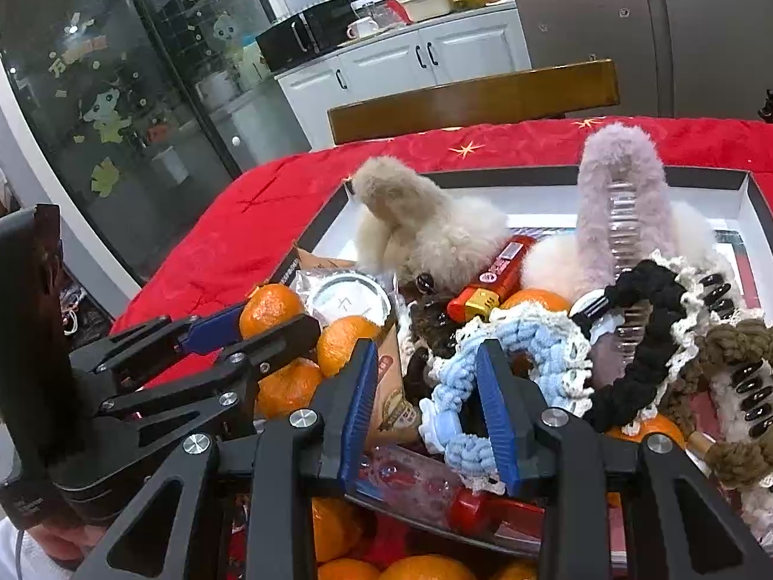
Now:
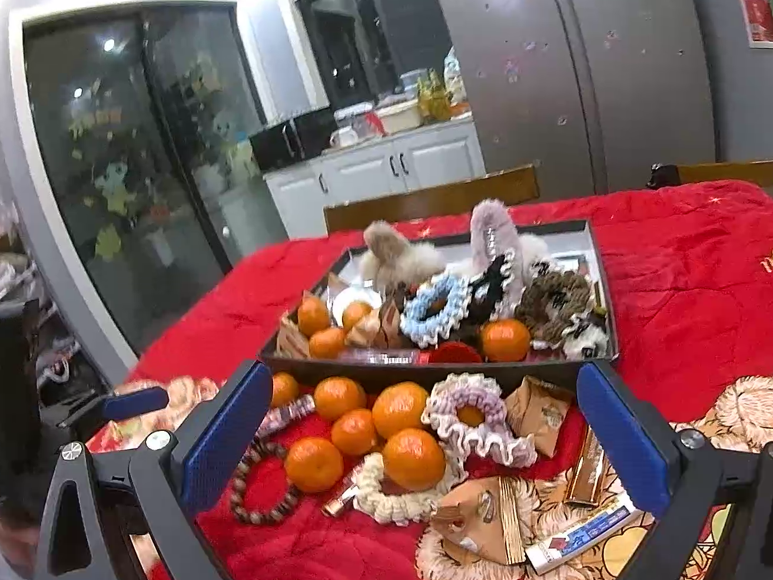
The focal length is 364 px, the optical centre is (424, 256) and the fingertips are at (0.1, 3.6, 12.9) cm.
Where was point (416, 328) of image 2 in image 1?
[458, 448]
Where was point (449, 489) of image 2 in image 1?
out of view
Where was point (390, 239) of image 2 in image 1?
[405, 194]
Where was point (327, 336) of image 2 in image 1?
[286, 395]
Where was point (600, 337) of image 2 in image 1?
out of view
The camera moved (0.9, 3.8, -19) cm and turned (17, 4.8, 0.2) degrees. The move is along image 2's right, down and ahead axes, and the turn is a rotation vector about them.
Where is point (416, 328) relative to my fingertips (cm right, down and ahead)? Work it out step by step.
Match in image 1: (458, 448)
Lens distortion: large, but it has little effect on this depth
With the camera's turn undone = (458, 448) rotated by (-17, -4.8, -0.2) degrees = (433, 616)
Shift in y = 616 - 328 = 288 px
Pixels from centre = 616 - 256 = 360 px
Depth = (focal length × move down - pixels from centre × move ahead) / shift = (364 × 3.8 - 360 × (-19)) / 288 = (1383.2 - (-6840)) / 288 = 8223.2 / 288 = 28.6 cm
Right of the camera = (x - centre x) × depth / focal length = (416 - 424) × 28.6 / 364 = -0.6 cm
Down from the camera = (y - centre y) × depth / focal length = (328 - 256) × 28.6 / 364 = 5.7 cm
From the fingertips = (right, down, depth) - fingertips = (-0.6, 5.7, 28.6) - (0.1, 3.6, 12.9) = (-0.7, 2.1, 15.7) cm
Would the fingertips close on that exact spot? no
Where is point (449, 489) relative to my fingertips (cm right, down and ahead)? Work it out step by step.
Match in image 1: out of view, so can't triangulate
Depth by eye ≈ 18.7 cm
Right of the camera ≈ 1.5 cm
Down from the camera ≈ 14.1 cm
From the fingertips = (right, down, depth) - fingertips = (1.5, 14.1, 18.7) - (0.1, 3.6, 12.9) = (1.4, 10.5, 5.8) cm
Would the fingertips close on that exact spot? no
